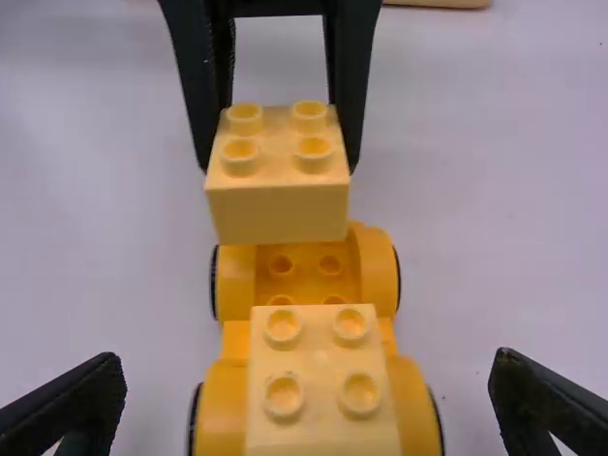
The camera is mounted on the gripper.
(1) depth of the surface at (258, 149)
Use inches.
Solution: 3.4 in
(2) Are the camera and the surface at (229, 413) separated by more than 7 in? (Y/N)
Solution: N
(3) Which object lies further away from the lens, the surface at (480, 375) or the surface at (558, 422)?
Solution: the surface at (480, 375)
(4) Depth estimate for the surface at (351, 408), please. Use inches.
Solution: 2.9 in
